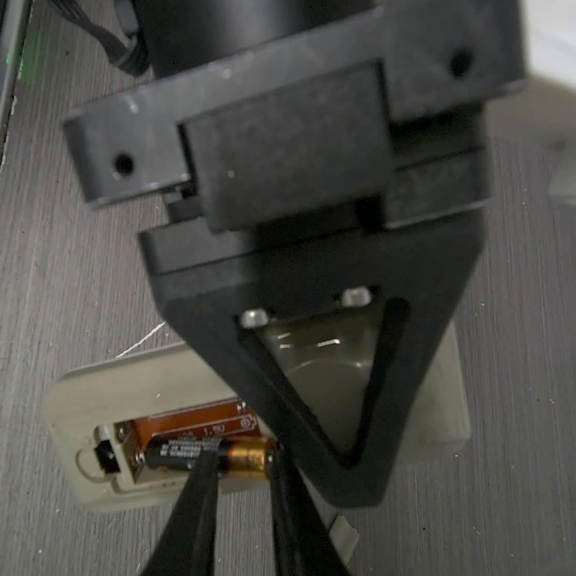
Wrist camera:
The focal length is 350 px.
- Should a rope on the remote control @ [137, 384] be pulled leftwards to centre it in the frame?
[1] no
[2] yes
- 1
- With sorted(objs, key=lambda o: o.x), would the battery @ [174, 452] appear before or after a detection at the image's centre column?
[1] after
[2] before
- 2
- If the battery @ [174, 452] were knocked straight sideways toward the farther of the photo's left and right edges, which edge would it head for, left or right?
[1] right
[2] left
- 1
